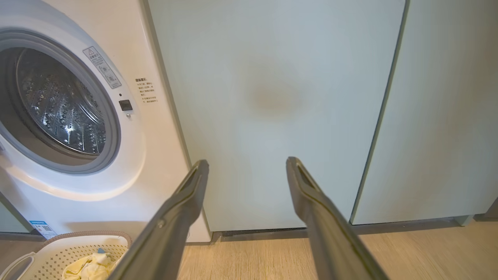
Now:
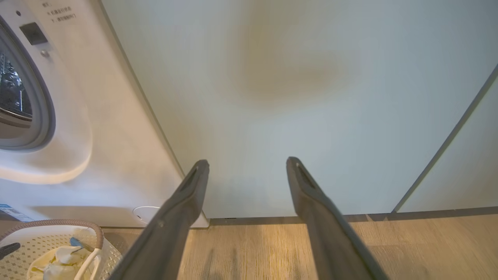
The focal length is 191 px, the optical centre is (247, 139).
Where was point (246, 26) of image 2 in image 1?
[242, 108]
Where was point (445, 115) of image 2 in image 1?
[357, 151]
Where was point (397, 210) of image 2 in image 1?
[352, 221]
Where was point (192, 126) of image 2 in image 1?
[208, 158]
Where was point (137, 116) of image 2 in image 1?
[176, 152]
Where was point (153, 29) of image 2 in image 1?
[195, 108]
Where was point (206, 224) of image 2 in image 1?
[208, 239]
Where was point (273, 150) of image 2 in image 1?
[258, 174]
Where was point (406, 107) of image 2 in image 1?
[332, 147]
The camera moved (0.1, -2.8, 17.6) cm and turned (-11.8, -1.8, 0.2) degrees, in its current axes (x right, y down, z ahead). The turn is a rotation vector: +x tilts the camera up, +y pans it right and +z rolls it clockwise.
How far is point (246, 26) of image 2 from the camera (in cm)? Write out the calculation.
Match in image 1: (242, 108)
Lens distortion: small
Corrected for the turn = (242, 108) rotated by (11.8, 1.8, -0.2) degrees = (248, 66)
Parallax in y = 66 - 26 = 40 px
Pixels from centre = 66 - 139 = -73 px
Depth = (focal length × move down - pixels from centre × move ahead) / parallax = (191 × (-2.8) - (-73) × 17.6) / 40 = (-534.8 - (-1284.8)) / 40 = 750 / 40 = 18.8 cm
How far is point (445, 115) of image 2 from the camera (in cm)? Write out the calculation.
Match in image 1: (357, 151)
Lens distortion: too large to triangulate
Estimated depth ≈ 23.9 cm
